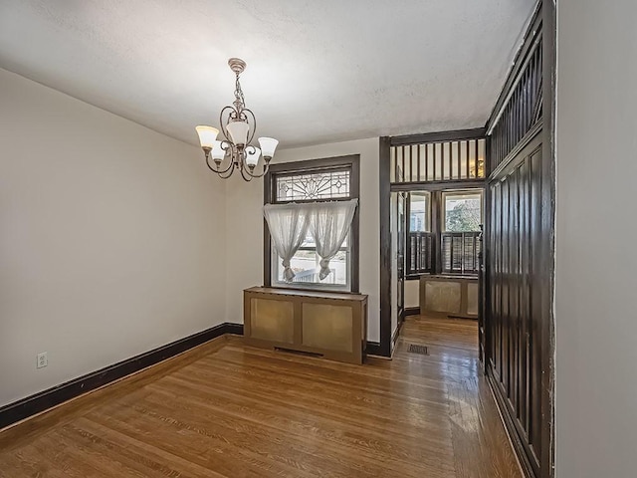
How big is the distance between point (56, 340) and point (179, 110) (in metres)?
2.35

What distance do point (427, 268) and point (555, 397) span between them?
4481 millimetres

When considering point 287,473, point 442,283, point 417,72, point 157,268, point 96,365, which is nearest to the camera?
point 287,473

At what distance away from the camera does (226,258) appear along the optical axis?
15.1 ft

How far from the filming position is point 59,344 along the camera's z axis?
8.64 ft

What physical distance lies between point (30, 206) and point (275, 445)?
2655 millimetres

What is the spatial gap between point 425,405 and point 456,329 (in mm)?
2447

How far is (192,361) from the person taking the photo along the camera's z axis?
3537 millimetres

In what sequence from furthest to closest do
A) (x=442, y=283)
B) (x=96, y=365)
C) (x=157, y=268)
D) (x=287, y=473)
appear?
1. (x=442, y=283)
2. (x=157, y=268)
3. (x=96, y=365)
4. (x=287, y=473)

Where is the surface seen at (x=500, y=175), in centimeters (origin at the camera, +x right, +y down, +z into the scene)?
(158, -55, 262)

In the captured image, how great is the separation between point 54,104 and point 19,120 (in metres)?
0.32

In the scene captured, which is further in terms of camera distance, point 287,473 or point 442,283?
point 442,283

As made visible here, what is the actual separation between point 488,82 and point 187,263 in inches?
149

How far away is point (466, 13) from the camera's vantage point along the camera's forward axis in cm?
167

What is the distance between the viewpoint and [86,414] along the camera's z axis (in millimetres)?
2459

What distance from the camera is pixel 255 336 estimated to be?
158 inches

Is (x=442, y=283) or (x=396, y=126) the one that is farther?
(x=442, y=283)

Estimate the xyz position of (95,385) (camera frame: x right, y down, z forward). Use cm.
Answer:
(-213, 140, 287)

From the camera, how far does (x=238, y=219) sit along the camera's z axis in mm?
4551

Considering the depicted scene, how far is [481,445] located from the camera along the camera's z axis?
6.90ft

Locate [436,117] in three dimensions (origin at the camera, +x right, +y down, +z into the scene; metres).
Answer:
(1.23, -1.27, 3.13)

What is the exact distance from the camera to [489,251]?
120 inches
